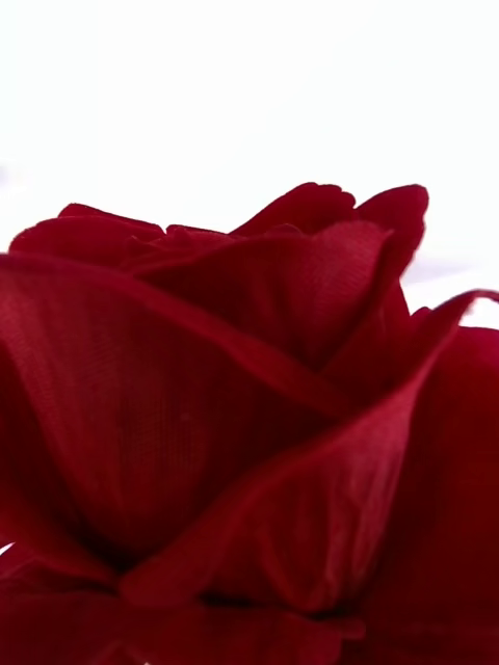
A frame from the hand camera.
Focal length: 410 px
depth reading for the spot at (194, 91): 8 inches
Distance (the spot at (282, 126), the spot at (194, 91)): 2 inches
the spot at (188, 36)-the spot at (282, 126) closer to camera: the spot at (188, 36)
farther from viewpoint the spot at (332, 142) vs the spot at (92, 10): the spot at (332, 142)
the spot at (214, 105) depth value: 9 inches
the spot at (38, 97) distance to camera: 7 inches
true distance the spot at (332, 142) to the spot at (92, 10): 6 inches
